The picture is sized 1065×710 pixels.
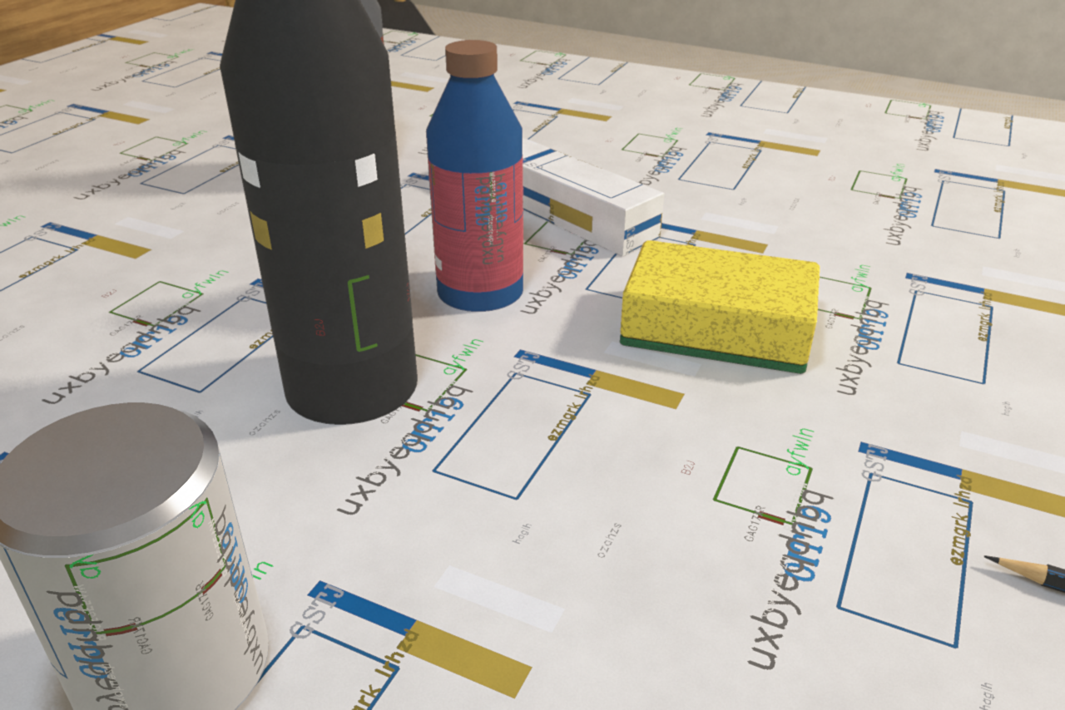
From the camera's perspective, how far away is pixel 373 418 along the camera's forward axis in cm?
49.0

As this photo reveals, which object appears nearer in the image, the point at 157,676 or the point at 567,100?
the point at 157,676

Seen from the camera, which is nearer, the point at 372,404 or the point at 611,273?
the point at 372,404

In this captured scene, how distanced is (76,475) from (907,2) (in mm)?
3272

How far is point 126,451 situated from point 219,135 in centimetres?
60.6

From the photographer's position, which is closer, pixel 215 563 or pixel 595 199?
pixel 215 563

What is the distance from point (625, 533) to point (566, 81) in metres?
0.668

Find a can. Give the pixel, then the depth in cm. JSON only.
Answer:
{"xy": [133, 560], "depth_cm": 27.8}

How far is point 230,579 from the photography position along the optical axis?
31.7 centimetres

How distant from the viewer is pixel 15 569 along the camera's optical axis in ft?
0.915

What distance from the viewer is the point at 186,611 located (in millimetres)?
301

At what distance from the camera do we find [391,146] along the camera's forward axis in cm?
42.8

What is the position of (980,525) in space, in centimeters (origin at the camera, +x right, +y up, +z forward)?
(21.2, -8.1, 42.5)

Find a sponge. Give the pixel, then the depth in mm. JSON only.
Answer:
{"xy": [721, 306], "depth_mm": 516}

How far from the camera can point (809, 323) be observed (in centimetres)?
50.5

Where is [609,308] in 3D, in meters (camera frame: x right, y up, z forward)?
(0.050, 0.031, 0.586)

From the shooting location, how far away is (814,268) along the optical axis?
1.810 feet

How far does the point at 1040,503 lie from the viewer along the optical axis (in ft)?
1.435

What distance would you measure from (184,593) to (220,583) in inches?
0.63
